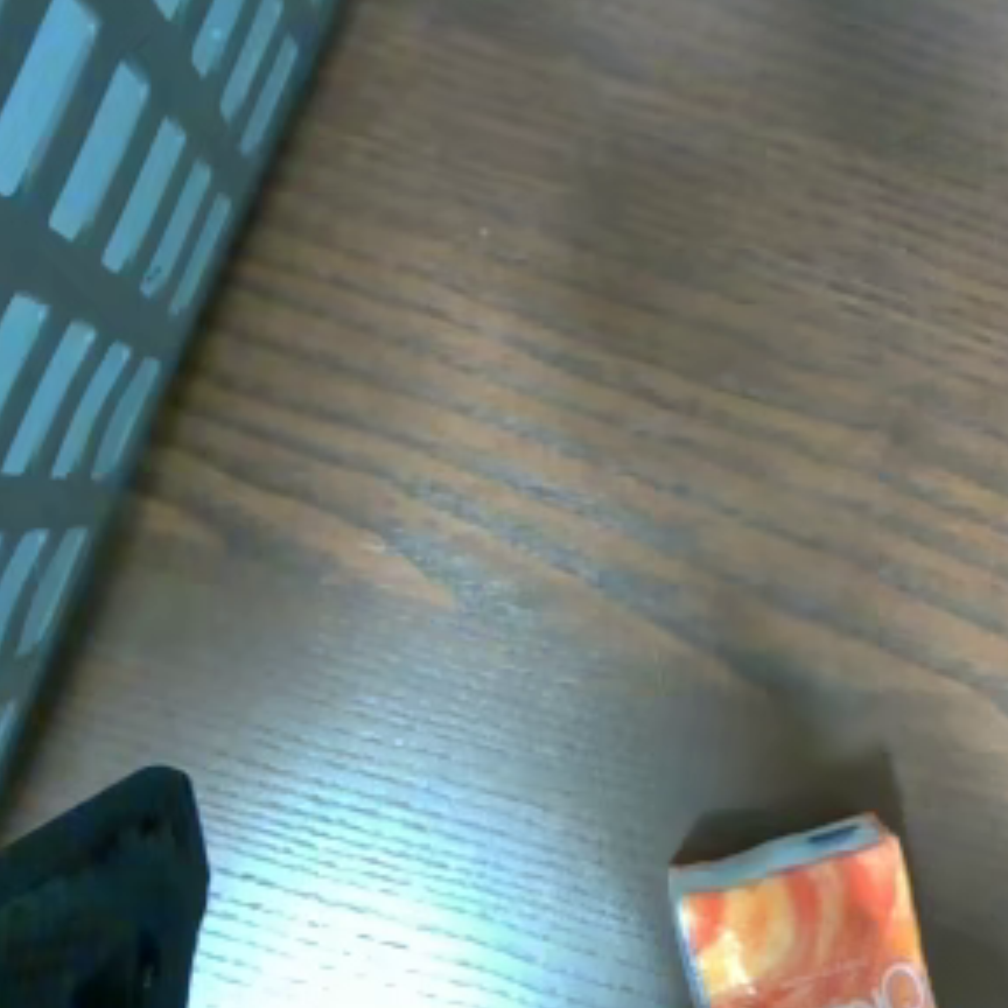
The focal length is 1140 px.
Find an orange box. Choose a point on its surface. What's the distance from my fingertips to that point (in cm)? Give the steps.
Where the fingertips would meet: at (652, 835), depth ≈ 9.5 cm
Orange box: at (799, 922), depth ≈ 24.5 cm
Ahead = object depth - fingertip depth = 24.5 - 9.5 = 15.0 cm
Right of the fingertips ≈ 3.0 cm
Down from the fingertips ≈ 7.2 cm
Total distance = sqrt(ahead^2 + right^2 + down^2) = sqrt(15.0^2 + 3.0^2 + 7.2^2) = 16.9 cm
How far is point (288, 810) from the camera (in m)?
0.27
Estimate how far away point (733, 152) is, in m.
0.29
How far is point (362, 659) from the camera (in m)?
0.27
